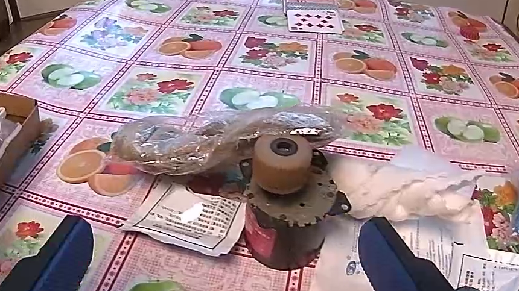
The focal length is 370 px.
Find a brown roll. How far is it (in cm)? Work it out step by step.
Position in the image: (282, 160)
Endpoints: (253, 164), (310, 165)
Span in pixels = √((310 − 253)² + (165 − 164)²) = 57 px
True span ≈ 3.2 cm
Depth = focal length × true span / span in pixels = 370 × 3.2 / 57 = 20.8 cm
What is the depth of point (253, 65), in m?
0.478
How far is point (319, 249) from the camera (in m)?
0.241
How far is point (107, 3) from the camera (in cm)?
63.5
